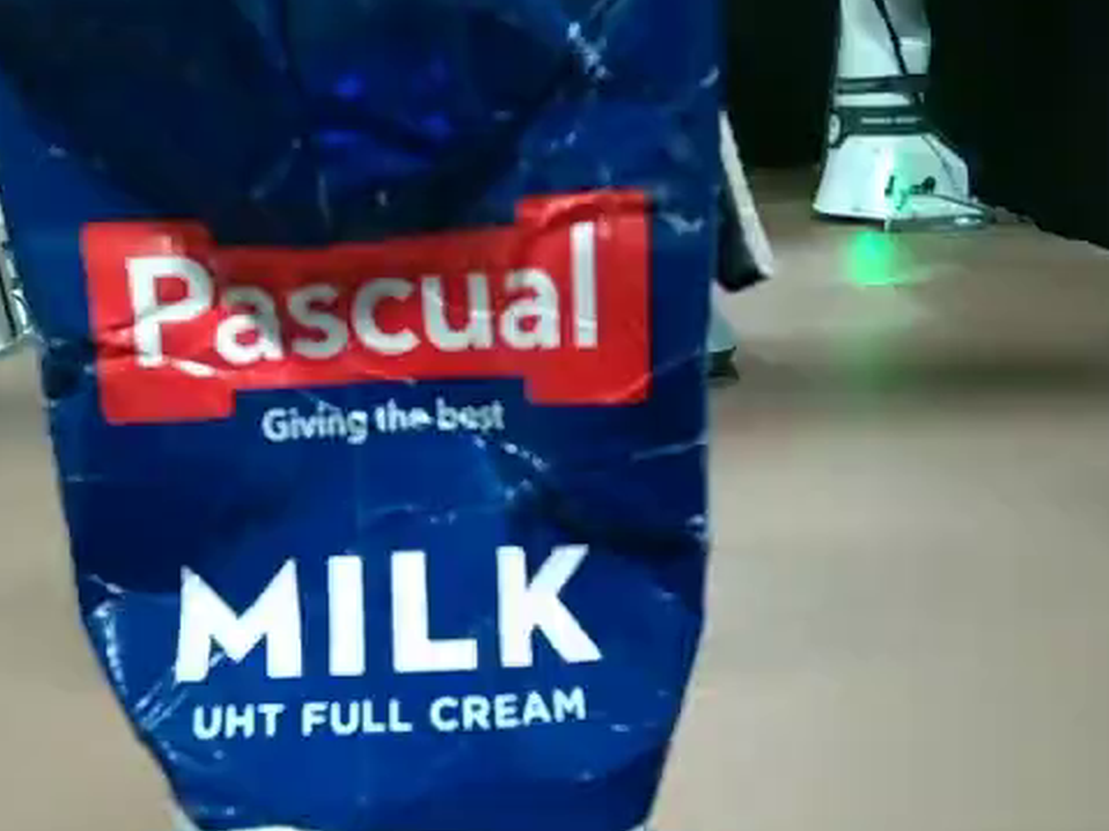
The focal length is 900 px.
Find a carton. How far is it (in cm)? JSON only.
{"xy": [380, 438], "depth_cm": 8.4}
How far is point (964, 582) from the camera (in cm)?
40.5
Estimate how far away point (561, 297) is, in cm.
8.0
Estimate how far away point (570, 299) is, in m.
0.080
